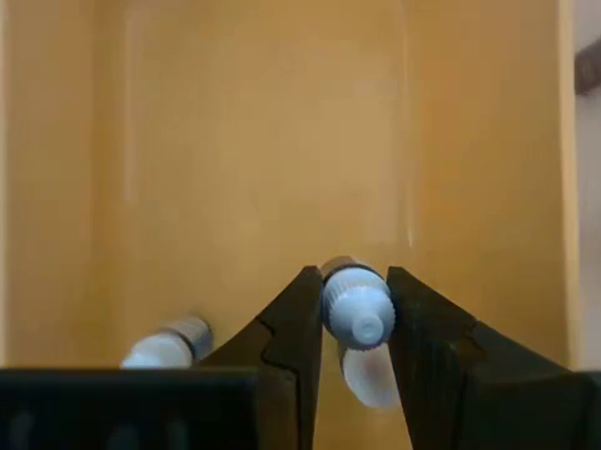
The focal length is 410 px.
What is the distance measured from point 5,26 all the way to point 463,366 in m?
0.136

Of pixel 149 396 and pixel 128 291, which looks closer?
pixel 149 396

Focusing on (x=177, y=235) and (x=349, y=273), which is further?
(x=177, y=235)

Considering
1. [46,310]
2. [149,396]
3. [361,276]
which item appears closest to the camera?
[149,396]

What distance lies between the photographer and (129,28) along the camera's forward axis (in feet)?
0.520

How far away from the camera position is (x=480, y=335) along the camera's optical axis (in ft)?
0.214

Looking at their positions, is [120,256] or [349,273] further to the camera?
[120,256]

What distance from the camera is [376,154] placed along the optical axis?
15.4 centimetres

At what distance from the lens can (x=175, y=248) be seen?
0.509 ft

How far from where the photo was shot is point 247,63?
0.158m

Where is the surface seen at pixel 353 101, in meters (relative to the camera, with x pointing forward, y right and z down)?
(0.155, 0.021, -0.047)

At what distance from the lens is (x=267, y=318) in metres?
0.075

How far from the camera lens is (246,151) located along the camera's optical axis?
0.157 metres

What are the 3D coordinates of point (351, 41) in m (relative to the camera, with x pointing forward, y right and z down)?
(0.156, 0.020, -0.071)

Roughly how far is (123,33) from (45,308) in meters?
0.105

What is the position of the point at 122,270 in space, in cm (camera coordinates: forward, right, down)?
(15.1, -6.5, 1.7)

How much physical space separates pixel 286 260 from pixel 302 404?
90 millimetres

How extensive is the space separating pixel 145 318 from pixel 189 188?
0.167 feet

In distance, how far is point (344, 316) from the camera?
84 millimetres

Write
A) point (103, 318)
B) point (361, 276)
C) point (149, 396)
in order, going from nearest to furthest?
point (149, 396) < point (361, 276) < point (103, 318)

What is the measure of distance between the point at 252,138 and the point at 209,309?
6.7 centimetres

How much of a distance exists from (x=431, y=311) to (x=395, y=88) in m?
0.105

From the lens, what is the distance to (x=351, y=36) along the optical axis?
15.6 centimetres
